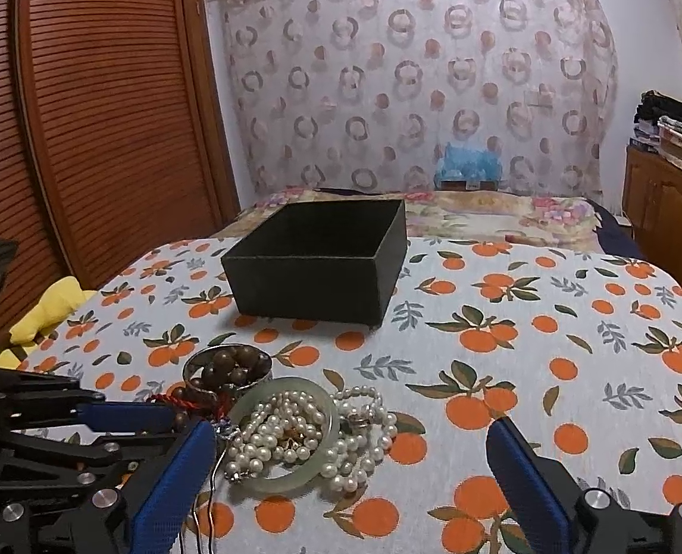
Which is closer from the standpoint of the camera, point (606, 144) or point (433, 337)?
point (433, 337)

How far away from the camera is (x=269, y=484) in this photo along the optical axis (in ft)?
0.512

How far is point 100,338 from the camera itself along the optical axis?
1.047 feet

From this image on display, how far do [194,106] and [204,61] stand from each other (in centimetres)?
94.1

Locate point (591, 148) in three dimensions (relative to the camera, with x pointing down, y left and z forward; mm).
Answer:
(-781, -1393, 1630)

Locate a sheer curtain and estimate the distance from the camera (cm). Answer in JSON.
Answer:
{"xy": [413, 72], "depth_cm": 182.7}

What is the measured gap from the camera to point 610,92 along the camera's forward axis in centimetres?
145.0

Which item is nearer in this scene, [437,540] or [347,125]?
[437,540]

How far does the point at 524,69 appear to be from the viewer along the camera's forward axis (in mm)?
1603

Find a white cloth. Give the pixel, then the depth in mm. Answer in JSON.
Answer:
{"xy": [562, 375], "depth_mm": 198}

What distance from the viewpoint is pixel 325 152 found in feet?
7.226

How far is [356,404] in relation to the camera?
0.208 metres

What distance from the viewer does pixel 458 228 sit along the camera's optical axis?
3.798ft

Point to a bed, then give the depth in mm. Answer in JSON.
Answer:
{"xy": [472, 215], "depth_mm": 1252}

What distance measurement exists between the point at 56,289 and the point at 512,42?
2.224m

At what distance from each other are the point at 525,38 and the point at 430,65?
574 mm

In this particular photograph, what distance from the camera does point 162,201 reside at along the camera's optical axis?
115.6 centimetres

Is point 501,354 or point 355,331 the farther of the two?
point 355,331

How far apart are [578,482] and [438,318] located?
0.159 m

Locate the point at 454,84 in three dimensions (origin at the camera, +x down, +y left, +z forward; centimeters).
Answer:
(-110.3, -61.9, 179.9)
